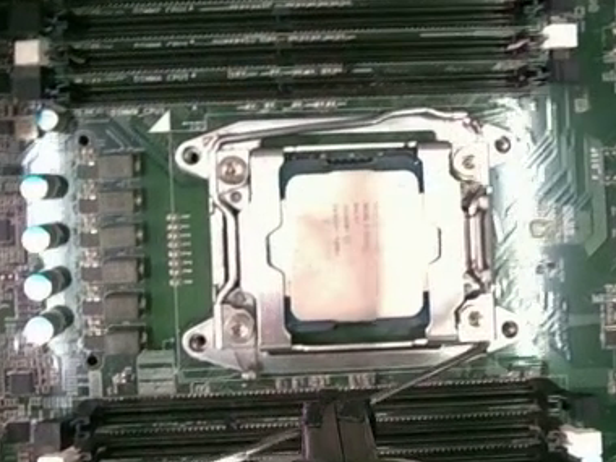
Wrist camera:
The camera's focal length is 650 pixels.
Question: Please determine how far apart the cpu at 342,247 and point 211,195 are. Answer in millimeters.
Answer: Close to 42 mm.

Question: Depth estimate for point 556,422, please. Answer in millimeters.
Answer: Approximately 194 mm.

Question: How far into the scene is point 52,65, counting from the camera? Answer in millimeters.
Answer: I'd say 179 mm.

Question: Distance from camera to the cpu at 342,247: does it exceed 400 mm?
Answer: no

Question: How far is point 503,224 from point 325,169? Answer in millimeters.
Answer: About 58 mm apart.

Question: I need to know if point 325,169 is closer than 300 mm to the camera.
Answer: yes

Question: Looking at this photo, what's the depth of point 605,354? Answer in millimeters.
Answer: Point 605,354 sits about 204 mm away.

